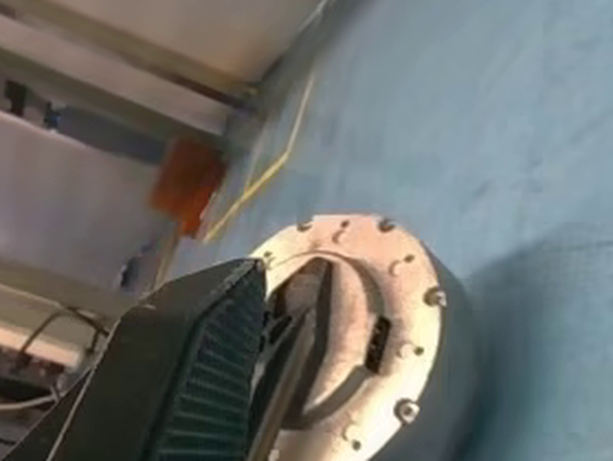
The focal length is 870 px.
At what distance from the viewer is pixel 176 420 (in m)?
0.072

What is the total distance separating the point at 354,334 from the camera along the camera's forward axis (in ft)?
0.982

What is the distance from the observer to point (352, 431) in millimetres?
296

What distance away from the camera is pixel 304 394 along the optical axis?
11.96 inches

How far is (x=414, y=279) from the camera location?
1.027 ft

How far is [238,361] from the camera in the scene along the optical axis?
93 mm

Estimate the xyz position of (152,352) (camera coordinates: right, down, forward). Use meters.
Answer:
(-0.013, 0.011, 0.077)

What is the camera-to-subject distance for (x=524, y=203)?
359 millimetres

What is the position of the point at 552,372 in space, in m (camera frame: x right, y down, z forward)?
(0.085, 0.049, 0.292)

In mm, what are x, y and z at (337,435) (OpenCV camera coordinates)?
(11, 70, 298)

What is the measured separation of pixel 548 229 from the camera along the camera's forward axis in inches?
13.01

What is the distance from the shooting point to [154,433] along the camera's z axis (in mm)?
69
